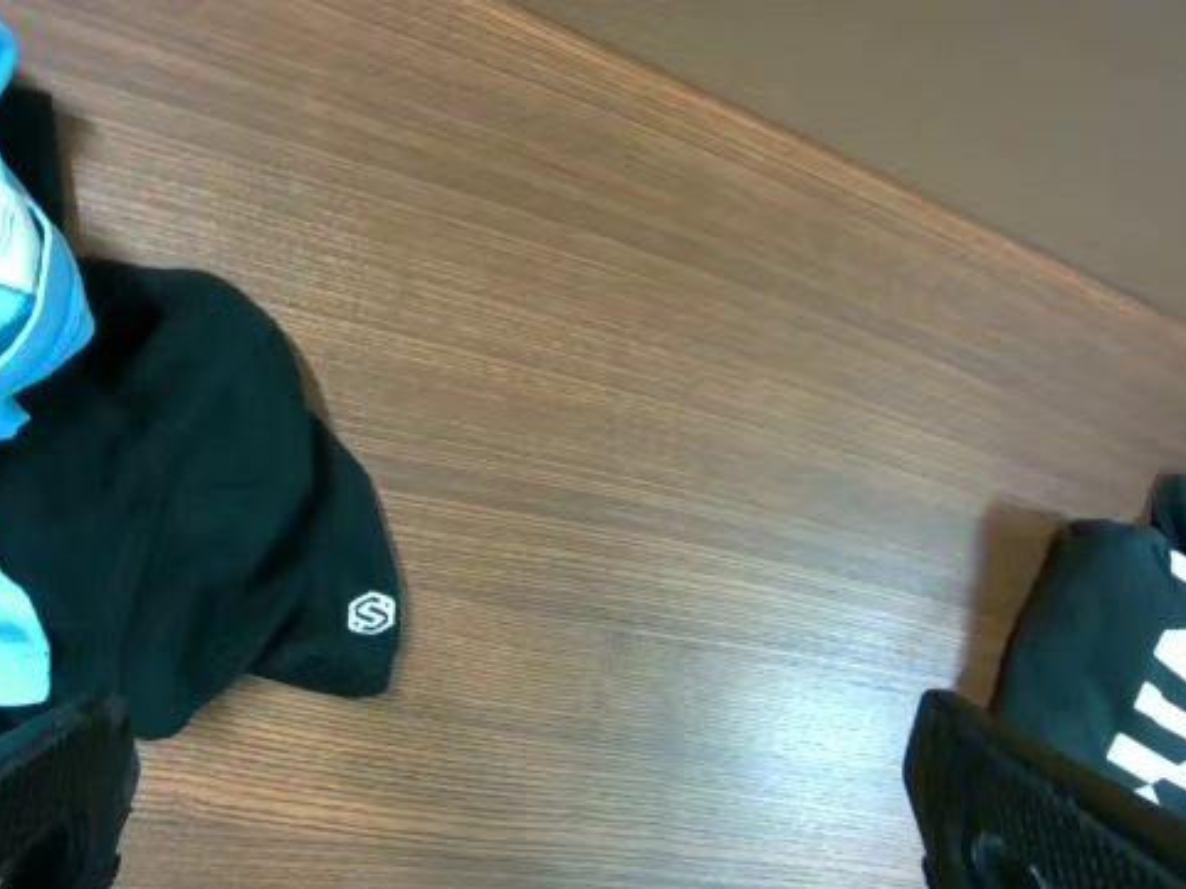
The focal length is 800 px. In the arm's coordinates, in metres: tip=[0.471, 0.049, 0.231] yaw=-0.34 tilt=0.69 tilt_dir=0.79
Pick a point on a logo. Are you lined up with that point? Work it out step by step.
Logo: pixel (369, 621)
Where the gripper would land, going straight down: (327, 621)
Gap right in the image ≈ 0.016 m
Gap up in the image ≈ 0.000 m
Image right, in the arm's axes = (cos(yaw), sin(yaw)) = (cos(-0.34), sin(-0.34)) = (0.943, -0.333)
Image up, in the arm's axes = (-sin(yaw), cos(yaw)) = (0.333, 0.943)
Move = gap right * image right + gap up * image up = 0.016 * (0.943, -0.333) + 0.000 * (0.333, 0.943) = (0.015, -0.005) m
Target = tip + move = (0.471, 0.049) + (0.015, -0.005) = (0.486, 0.044) m
Distance to move = sqrt(0.015^2 + (-0.005)^2) = 0.016 m
Lined up (within 0.02 m)? 0.016 < 0.02, so yes
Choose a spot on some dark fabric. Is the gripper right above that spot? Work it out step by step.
Dark fabric: pixel (176, 514)
Where the gripper would land, going straight down: (327, 621)
Gap right in the image ≈ -0.055 m
Gap up in the image ≈ 0.038 m
Image right, in the arm's axes = (cos(yaw), sin(yaw)) = (cos(-0.34), sin(-0.34)) = (0.943, -0.333)
Image up, in the arm's axes = (-sin(yaw), cos(yaw)) = (0.333, 0.943)
Move = gap right * image right + gap up * image up = -0.055 * (0.943, -0.333) + 0.038 * (0.333, 0.943) = (-0.039, 0.054) m
Target = tip + move = (0.471, 0.049) + (-0.039, 0.054) = (0.432, 0.103) m
Distance to move = sqrt((-0.039)^2 + 0.054^2) = 0.067 m
Lined up (within 0.02 m)? 0.067 >= 0.02, so no
